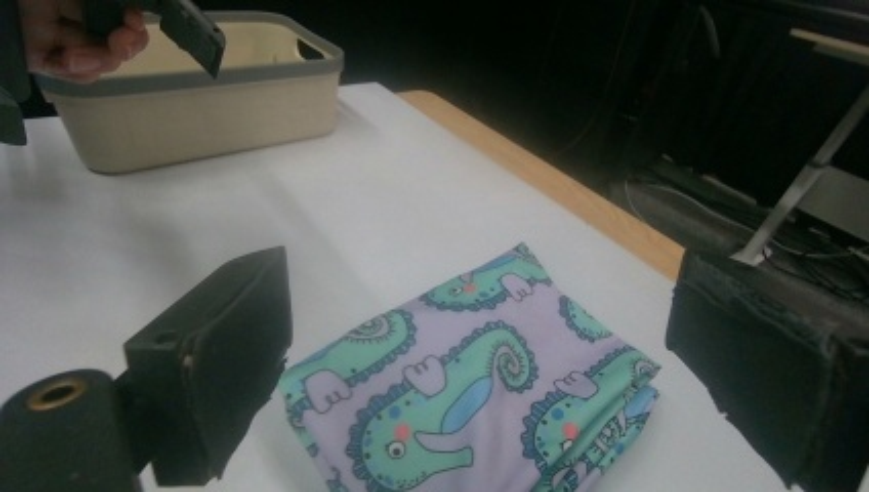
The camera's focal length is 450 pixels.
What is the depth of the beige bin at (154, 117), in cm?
38.7
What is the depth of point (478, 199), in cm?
45.2
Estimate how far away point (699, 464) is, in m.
0.257
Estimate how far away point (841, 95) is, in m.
1.535
